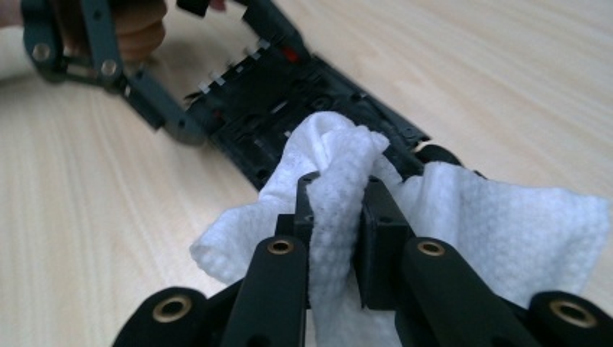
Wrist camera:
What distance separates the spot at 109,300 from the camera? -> 14.0 centimeters.
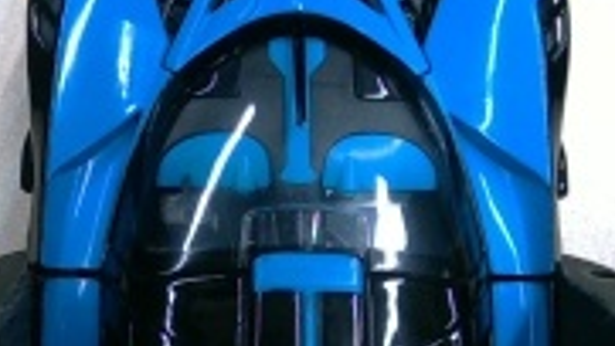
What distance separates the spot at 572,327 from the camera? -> 8.2 centimeters.
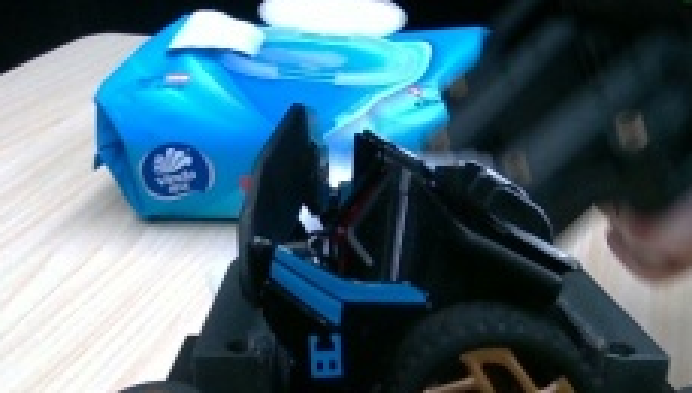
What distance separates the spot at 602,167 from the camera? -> 13.8 centimeters.
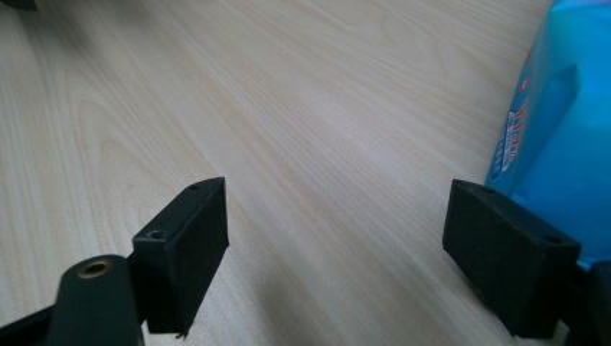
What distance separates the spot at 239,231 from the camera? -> 13.0 centimeters.
